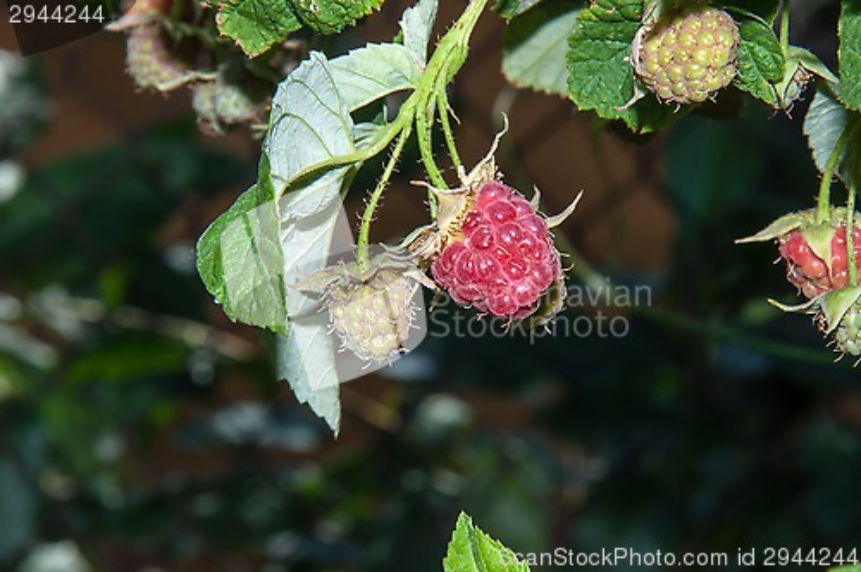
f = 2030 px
What's the distance to the thin green stem seen at <377, 198> from the camera position, in meters?
Answer:
0.288
Give me the width of the red ripe raspberry seen at <500, 255>, please. Use meters.
Answer:
0.019
Can you measure the green leaf seen at <288, 228> to the red ripe raspberry seen at <500, 255>, in meters?
Answer:
0.031
The thin green stem seen at <377, 198> length, in meters?
Answer:
0.022
Is the width of the unripe green raspberry seen at <369, 304> above 0.03 m?
Answer:
no
